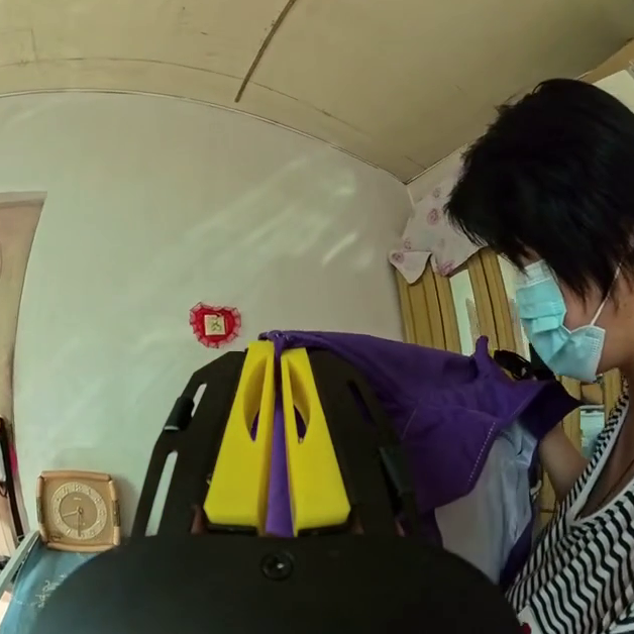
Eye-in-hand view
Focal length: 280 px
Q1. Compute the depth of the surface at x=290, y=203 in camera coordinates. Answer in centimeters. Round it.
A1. 205cm.

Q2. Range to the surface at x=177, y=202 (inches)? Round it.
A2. 60in.

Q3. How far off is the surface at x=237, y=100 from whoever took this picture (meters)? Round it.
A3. 1.97m.

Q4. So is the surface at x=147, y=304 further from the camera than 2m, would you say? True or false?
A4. False.

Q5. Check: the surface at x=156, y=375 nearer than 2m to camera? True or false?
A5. True.

